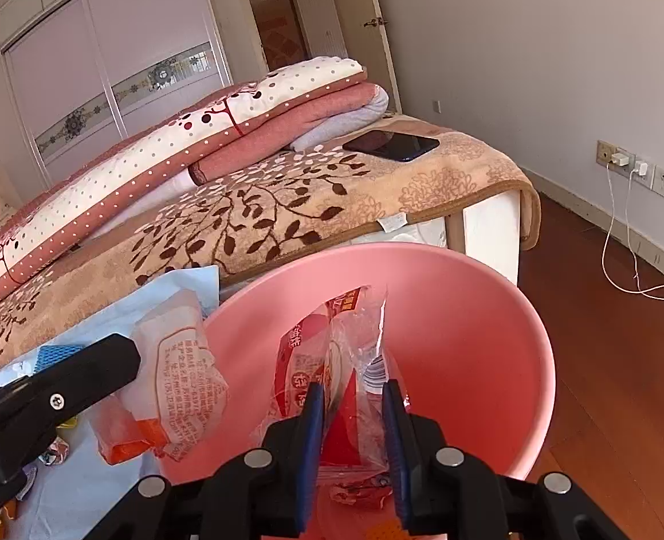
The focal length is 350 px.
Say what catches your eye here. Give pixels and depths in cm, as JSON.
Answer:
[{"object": "pink plastic basin", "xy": [478, 316], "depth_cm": 21.2}]

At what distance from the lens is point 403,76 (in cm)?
220.9

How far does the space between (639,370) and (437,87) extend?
185.0cm

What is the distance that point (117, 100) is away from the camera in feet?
6.710

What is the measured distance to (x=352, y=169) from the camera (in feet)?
1.562

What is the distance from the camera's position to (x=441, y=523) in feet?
0.192

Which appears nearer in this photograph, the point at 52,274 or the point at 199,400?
the point at 199,400

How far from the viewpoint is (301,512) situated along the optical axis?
6.3cm

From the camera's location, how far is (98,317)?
34.6 centimetres

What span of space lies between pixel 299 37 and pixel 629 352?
352.1 centimetres

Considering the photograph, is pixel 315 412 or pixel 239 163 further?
pixel 239 163

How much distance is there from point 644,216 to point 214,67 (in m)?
2.577

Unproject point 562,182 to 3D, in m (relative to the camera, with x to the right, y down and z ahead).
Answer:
(0.906, -0.374, 1.166)

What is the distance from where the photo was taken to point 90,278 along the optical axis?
457 millimetres

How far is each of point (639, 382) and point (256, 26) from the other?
145.46 inches

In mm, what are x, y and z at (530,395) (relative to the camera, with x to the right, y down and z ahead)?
(93, 57, 139)

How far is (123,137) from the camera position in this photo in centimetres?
220.2

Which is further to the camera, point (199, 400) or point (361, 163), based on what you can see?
point (361, 163)
